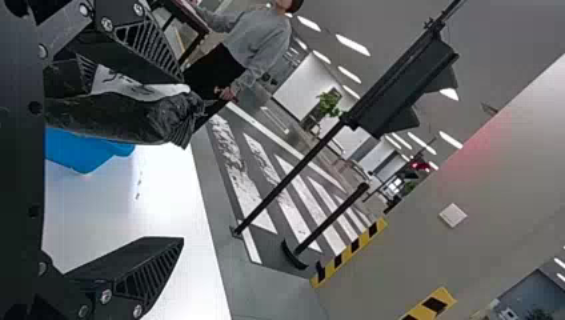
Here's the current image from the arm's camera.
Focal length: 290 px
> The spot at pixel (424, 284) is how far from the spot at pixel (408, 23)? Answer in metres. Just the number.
3.43
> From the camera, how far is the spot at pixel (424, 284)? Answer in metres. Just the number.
1.84
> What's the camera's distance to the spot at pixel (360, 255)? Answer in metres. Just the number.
2.23
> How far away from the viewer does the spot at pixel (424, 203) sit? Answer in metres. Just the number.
2.08
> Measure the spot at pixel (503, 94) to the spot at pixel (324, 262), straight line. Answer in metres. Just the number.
2.85
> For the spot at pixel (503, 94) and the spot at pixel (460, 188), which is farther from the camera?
spot at pixel (503, 94)
